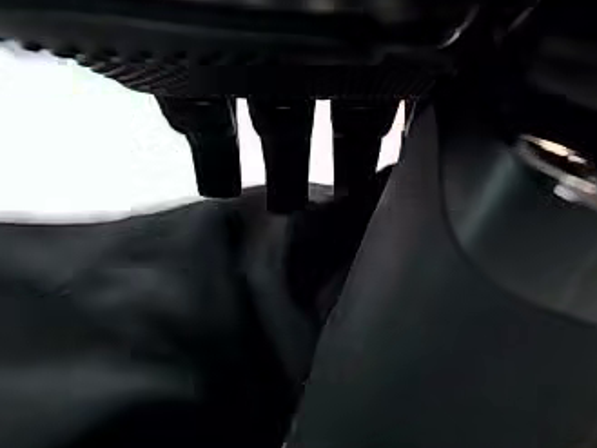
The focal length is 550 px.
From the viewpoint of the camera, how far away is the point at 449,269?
0.06 m

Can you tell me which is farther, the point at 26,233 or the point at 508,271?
the point at 26,233

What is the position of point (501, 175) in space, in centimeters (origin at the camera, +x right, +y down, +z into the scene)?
(2.2, -0.5, 5.7)

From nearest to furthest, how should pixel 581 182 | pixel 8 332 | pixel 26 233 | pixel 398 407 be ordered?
pixel 581 182 → pixel 398 407 → pixel 8 332 → pixel 26 233

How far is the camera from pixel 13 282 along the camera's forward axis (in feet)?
0.49

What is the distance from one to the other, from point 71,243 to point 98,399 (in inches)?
2.11

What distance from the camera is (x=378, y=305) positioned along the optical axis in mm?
75

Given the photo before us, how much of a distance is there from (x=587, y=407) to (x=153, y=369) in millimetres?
96

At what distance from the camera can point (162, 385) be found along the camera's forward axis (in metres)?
0.13

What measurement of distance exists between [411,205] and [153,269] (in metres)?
0.10

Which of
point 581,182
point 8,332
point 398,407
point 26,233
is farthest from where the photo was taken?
point 26,233

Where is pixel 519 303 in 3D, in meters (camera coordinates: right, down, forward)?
(0.025, 0.009, 0.061)

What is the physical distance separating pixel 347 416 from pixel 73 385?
2.83 inches

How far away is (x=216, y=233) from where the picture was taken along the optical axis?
0.535 feet

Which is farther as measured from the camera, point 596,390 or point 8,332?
point 8,332

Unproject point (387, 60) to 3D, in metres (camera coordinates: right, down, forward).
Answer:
(0.011, -0.020, 0.066)

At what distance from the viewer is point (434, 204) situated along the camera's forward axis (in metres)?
0.07

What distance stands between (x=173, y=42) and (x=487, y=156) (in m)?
0.04

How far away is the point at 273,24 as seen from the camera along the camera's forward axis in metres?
0.06

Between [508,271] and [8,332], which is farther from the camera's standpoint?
[8,332]

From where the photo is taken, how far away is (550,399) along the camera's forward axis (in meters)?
0.07

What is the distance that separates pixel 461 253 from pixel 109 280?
0.375ft

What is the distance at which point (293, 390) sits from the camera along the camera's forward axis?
0.422ft
